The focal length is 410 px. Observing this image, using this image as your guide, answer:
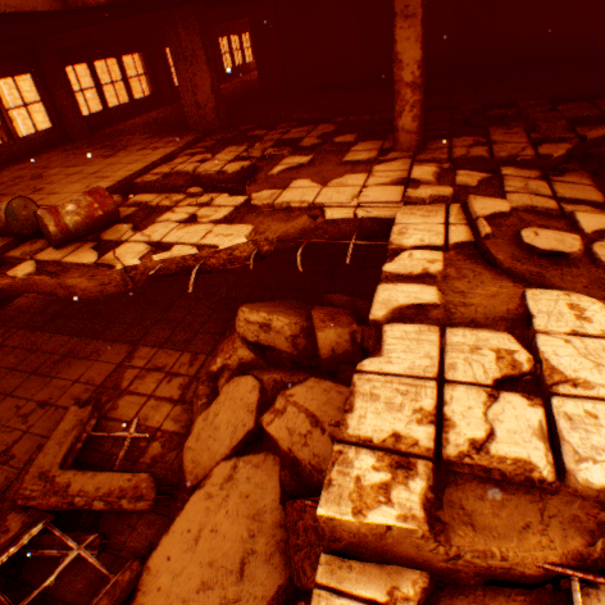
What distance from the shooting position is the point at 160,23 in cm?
883

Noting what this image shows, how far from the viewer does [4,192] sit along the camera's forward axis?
7701 millimetres

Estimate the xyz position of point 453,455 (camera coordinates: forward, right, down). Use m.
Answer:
(2.27, 0.78, 0.79)

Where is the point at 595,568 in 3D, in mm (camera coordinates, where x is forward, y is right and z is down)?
(1962, 1270, 1150)

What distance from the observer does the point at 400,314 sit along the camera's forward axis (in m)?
3.36

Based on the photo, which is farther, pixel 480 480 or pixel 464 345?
pixel 464 345

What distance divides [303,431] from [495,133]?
18.3ft

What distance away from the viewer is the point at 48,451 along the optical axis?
5.51 m

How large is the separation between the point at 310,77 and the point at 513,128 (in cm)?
856

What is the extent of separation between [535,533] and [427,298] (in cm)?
177

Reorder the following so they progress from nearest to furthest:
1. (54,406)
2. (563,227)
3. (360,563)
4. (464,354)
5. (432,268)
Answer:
(360,563)
(464,354)
(432,268)
(563,227)
(54,406)

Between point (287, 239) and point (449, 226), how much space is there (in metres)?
1.83

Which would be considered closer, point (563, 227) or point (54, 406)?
point (563, 227)

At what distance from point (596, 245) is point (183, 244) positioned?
425 centimetres

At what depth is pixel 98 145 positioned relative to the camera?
34.3 ft

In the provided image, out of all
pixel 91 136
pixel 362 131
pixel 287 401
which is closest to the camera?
pixel 287 401

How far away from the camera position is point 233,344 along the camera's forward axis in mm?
5863

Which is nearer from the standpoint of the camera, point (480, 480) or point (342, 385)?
point (480, 480)

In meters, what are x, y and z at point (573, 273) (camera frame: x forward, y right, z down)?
(3.60, 2.28, -0.26)

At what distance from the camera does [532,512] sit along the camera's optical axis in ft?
6.79

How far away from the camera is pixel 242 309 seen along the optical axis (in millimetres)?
5806

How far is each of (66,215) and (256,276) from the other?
509cm

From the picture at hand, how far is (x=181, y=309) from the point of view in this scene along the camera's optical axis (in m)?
8.95
